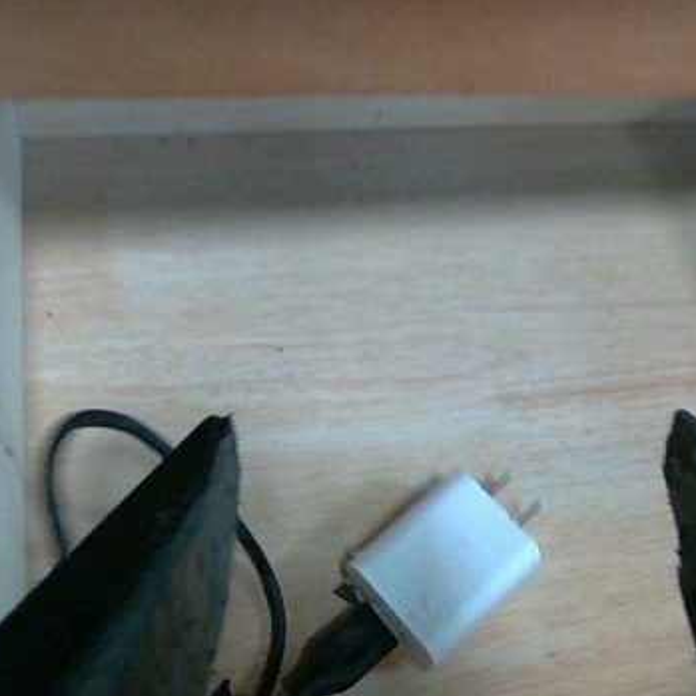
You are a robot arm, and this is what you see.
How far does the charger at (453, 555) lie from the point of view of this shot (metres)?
0.243

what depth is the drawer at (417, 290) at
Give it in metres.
0.318

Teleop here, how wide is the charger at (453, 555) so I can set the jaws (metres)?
0.053

